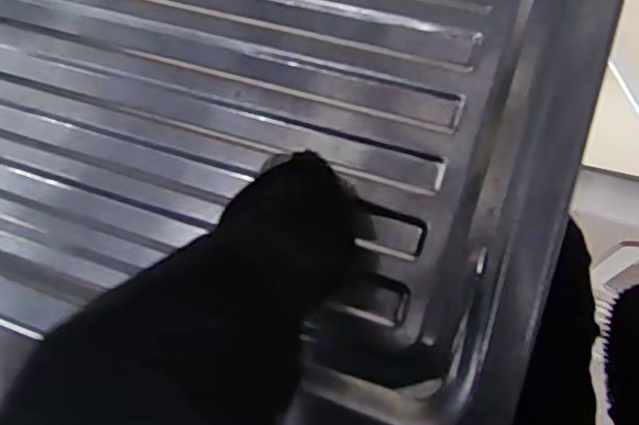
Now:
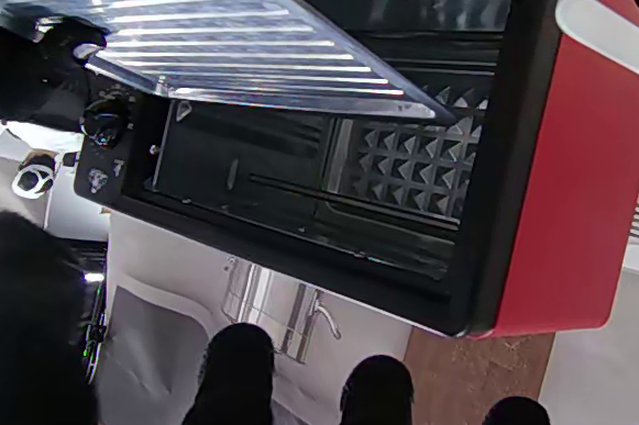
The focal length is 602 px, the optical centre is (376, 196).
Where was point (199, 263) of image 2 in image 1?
hidden
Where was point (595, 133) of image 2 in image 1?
hidden
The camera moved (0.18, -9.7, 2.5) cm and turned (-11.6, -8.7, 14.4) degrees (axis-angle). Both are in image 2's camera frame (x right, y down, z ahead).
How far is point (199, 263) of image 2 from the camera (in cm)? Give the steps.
Match in image 1: hidden, so can't triangulate
Depth ~ 94.3 cm
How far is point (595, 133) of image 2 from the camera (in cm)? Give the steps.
Match in image 1: hidden, so can't triangulate
Depth ~ 27.7 cm
